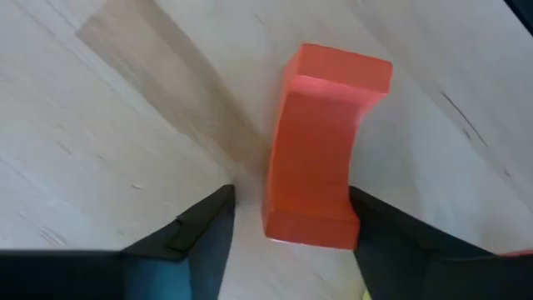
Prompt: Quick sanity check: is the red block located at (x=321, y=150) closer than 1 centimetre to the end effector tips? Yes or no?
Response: no

